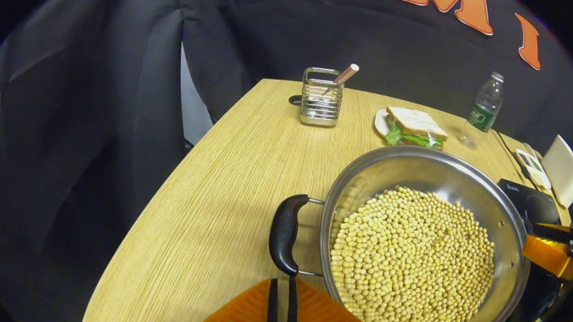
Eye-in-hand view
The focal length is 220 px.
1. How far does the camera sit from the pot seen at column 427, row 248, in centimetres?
17.8cm
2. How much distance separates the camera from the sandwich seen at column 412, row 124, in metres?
0.324m
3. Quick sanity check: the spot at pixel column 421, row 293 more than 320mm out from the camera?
no
